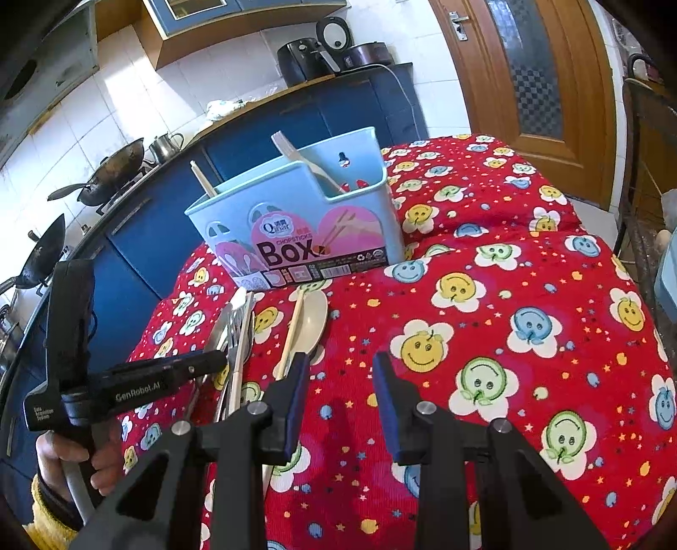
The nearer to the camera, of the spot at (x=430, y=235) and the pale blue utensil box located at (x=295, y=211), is the pale blue utensil box located at (x=295, y=211).
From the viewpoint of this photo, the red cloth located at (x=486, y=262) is 17.2 cm away.
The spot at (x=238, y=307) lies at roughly 24.3 cm from the camera.
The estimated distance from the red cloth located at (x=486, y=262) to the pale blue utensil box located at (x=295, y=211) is 15.1 cm.
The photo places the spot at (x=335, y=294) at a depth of 21.3 cm.
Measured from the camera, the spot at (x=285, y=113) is 73.0 cm away.
